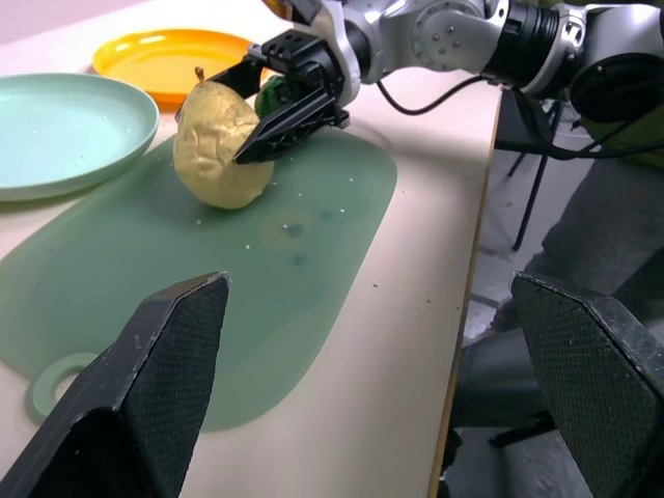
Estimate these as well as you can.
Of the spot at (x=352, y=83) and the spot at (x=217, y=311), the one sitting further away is the spot at (x=352, y=83).
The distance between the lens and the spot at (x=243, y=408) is 200 mm.
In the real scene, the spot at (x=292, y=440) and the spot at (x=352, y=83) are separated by 242 mm, point to point.
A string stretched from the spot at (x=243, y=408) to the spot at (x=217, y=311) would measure 126 mm.
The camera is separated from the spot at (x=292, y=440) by 193 mm.
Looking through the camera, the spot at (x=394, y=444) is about 197 mm away.
